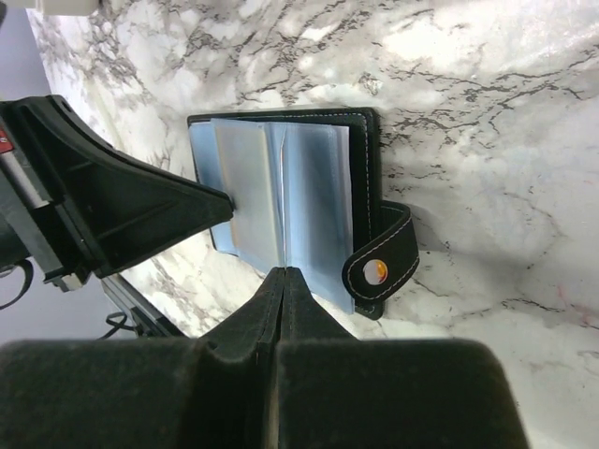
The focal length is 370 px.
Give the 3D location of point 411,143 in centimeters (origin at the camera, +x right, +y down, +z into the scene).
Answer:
(4.4, -3.3, 14.7)

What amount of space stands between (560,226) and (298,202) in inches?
4.58

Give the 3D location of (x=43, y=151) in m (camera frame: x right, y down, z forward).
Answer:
(-0.130, -0.038, 0.182)

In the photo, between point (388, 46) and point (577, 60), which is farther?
point (388, 46)

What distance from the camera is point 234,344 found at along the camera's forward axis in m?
0.074

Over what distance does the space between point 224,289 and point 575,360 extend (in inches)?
10.05

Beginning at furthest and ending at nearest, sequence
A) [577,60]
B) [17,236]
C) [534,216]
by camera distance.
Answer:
[17,236]
[534,216]
[577,60]

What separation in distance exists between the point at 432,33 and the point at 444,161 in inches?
1.79

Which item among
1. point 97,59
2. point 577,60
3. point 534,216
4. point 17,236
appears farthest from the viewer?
point 97,59

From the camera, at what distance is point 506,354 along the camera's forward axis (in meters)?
0.145

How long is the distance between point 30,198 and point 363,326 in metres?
0.184

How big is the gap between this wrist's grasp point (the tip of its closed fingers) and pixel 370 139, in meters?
0.066

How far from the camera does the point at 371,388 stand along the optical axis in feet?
0.102

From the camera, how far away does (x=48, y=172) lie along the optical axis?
185mm

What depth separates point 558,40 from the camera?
4.08 inches

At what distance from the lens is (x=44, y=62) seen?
21.29 inches

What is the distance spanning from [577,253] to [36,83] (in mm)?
750

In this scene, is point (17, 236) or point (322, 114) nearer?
point (322, 114)

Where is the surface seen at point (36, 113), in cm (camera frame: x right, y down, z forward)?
(-13.0, -5.5, 17.7)

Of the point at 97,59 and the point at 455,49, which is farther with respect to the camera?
the point at 97,59

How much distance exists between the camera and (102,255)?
0.205 metres

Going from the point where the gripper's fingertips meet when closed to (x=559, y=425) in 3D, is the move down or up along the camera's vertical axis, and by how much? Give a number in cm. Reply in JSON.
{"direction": "down", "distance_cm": 5.6}

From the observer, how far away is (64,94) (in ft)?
1.693

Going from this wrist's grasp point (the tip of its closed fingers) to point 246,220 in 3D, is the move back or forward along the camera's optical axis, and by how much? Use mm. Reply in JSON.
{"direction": "forward", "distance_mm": 90}

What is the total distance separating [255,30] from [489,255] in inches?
6.27

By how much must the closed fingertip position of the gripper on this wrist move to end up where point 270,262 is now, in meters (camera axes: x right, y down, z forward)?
(-0.014, 0.003, 0.085)

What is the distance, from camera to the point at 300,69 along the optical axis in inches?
7.02
